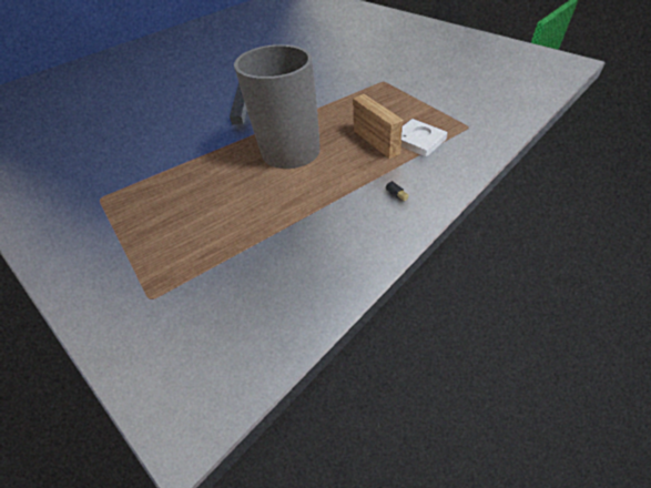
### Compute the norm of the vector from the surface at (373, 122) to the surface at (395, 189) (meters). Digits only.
0.117

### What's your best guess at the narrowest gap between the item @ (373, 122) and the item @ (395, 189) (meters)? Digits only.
0.060

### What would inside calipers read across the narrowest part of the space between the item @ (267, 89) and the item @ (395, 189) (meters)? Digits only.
0.121

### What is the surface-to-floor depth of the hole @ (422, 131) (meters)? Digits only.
0.007

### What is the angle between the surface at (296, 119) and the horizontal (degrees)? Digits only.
89

